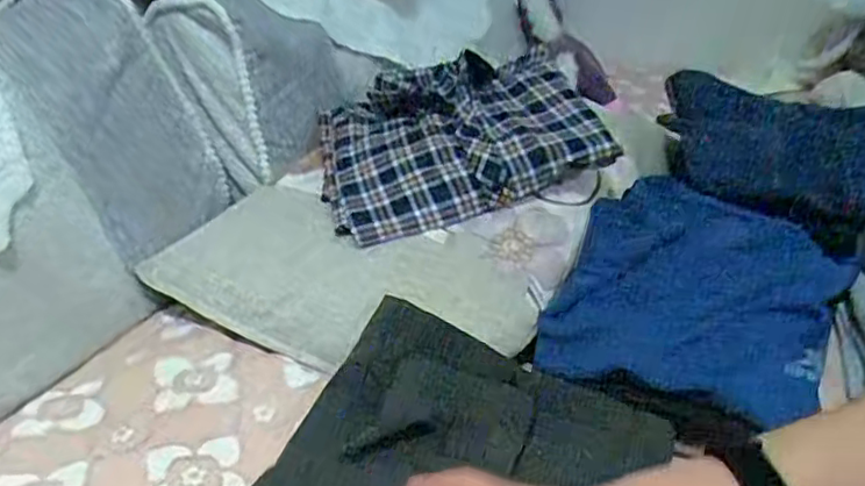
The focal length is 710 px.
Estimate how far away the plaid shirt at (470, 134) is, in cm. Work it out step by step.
Opposite edges: (320, 196), (588, 103)
Real size ~ 31.5 cm
Size in pixels = sqrt((588 - 320)**2 + (196 - 103)**2) = 284 px
Depth = focal length * real size / size in pixels = 710 * 31.5 / 284 = 78.8 cm
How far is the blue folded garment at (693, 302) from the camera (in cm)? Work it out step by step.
Opposite edges: (544, 308), (819, 406)
Real size ~ 26.4 cm
Size in pixels = sqrt((819 - 544)**2 + (406 - 308)**2) = 292 px
Depth = focal length * real size / size in pixels = 710 * 26.4 / 292 = 64.2 cm
